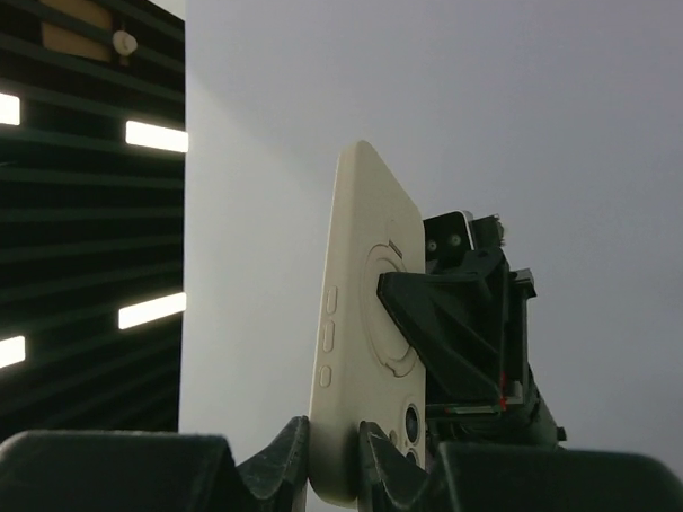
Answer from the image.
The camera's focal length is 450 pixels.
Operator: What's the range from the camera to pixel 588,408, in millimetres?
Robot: Roughly 483 millimeters.
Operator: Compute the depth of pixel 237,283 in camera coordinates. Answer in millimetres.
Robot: Roughly 601 millimeters.
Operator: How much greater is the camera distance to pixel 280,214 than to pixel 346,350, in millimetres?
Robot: Roughly 414 millimeters.
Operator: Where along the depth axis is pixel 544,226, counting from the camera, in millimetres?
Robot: Roughly 469 millimeters.
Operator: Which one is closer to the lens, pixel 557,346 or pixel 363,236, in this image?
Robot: Pixel 363,236.
